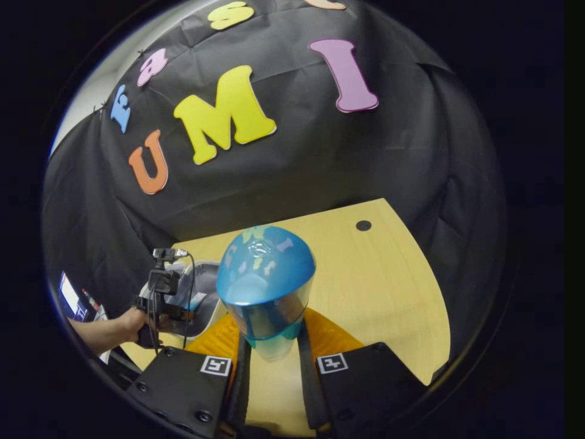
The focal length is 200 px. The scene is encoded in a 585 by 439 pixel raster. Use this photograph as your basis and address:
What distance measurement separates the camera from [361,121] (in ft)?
1.915

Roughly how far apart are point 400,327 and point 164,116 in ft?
3.541

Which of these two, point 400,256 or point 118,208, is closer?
point 400,256

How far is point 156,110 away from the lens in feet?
1.865

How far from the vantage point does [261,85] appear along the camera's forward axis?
0.526 m

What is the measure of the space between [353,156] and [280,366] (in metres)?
0.740

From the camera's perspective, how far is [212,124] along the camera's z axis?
61.3 centimetres

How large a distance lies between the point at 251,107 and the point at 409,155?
1.963ft

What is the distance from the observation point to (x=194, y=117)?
1.956 ft

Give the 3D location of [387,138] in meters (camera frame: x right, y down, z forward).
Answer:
(0.347, -0.337, 0.613)

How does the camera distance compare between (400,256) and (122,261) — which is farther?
(122,261)

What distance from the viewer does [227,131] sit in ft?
2.070

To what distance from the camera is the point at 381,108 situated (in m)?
0.549

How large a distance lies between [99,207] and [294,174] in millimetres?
960

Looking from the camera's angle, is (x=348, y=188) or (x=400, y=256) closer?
(x=400, y=256)

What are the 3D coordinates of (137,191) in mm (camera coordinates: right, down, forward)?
(-750, -181, 763)

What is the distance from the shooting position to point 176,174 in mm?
738

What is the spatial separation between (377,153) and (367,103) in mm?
210

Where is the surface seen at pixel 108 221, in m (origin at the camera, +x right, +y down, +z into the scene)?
(-0.926, -0.020, 0.694)

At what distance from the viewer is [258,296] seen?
0.061 m

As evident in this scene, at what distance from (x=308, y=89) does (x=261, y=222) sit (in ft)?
2.057
